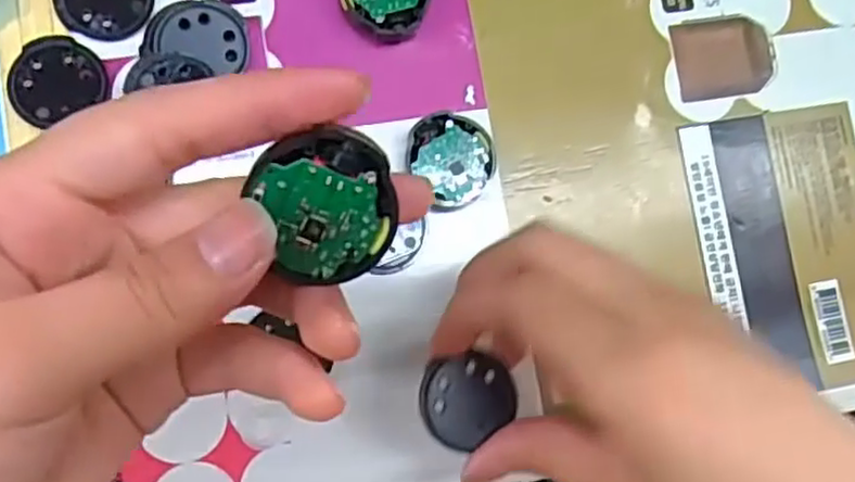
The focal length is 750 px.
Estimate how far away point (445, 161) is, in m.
0.246
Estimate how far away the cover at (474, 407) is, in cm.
21.7
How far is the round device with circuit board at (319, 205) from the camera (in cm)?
14.4
